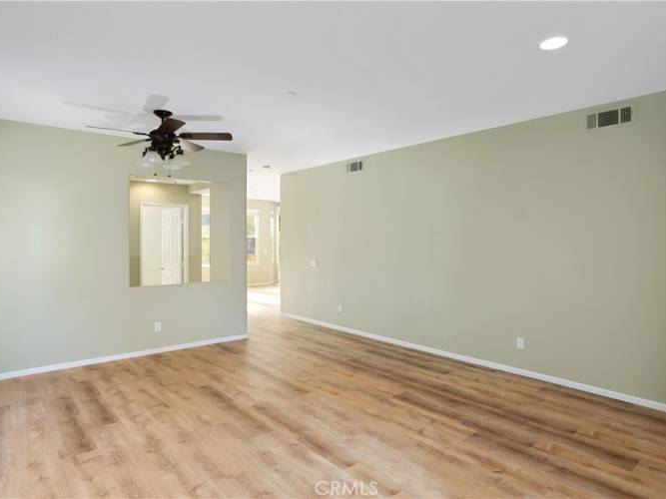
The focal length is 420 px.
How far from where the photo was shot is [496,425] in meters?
3.31

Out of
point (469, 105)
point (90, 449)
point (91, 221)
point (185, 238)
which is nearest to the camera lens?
point (90, 449)

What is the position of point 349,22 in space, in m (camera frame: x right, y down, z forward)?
(0.10, -1.33, 2.48)

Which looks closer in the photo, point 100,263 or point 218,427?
point 218,427

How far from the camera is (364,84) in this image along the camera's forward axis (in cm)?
345

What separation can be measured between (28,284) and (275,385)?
2.86 meters

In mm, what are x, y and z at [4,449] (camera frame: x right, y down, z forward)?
(-2258, 1375, 2850)

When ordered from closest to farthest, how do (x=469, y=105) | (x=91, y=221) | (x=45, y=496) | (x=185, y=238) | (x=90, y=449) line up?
(x=45, y=496), (x=90, y=449), (x=469, y=105), (x=91, y=221), (x=185, y=238)

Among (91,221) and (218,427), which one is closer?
(218,427)

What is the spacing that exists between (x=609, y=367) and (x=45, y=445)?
466cm

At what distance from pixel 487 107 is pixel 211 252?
428cm

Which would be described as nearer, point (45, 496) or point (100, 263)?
point (45, 496)

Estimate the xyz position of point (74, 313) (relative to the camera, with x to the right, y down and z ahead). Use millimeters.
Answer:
(-2927, 728, 4713)

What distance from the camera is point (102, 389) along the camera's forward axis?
400cm

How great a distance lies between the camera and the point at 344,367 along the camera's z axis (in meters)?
4.79

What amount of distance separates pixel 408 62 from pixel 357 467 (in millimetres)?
2762

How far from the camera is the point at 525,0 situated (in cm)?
229

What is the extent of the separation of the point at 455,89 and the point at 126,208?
3897 millimetres

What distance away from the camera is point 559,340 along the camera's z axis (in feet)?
14.0

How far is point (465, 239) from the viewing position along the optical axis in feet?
16.6

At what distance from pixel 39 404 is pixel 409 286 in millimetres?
4229

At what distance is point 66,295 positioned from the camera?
4.66 m

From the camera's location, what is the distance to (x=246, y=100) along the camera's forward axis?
3775 millimetres
